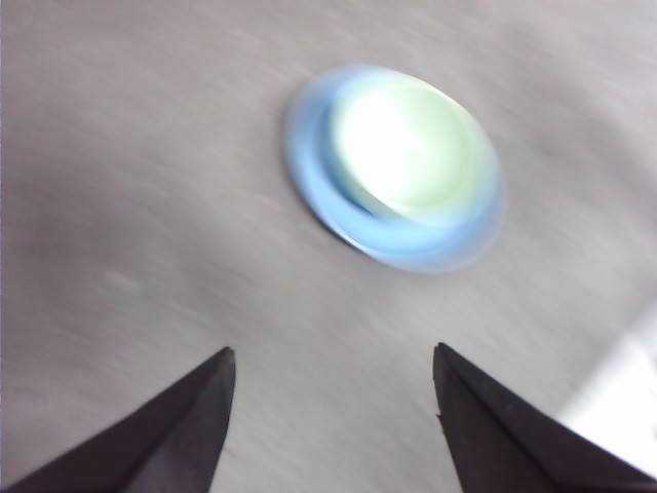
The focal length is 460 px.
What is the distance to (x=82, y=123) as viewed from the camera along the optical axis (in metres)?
0.36

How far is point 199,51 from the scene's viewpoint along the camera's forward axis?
416mm

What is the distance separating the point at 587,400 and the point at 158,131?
44.3 centimetres

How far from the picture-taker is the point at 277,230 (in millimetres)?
380

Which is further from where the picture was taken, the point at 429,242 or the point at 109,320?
the point at 429,242

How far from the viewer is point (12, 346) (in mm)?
290

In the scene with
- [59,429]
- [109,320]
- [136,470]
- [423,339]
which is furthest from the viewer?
[423,339]

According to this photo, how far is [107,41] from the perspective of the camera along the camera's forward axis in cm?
38.8

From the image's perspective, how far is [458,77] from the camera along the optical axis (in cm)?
52.5

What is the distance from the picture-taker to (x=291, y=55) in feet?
1.48

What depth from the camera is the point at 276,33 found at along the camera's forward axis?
455 mm

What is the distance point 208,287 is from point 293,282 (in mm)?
65

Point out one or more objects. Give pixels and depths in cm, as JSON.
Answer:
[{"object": "plate", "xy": [313, 191], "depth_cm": 38.8}, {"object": "bowl", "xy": [406, 149], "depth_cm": 45.3}]

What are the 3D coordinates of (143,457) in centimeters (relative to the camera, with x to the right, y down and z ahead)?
(-3.1, 3.4, 7.5)

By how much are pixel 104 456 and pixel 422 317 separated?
34.5 centimetres

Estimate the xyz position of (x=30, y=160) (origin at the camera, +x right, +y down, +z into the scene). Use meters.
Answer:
(-0.218, -0.062, 0.333)

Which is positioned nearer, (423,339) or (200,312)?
(200,312)

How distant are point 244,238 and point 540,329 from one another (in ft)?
0.94
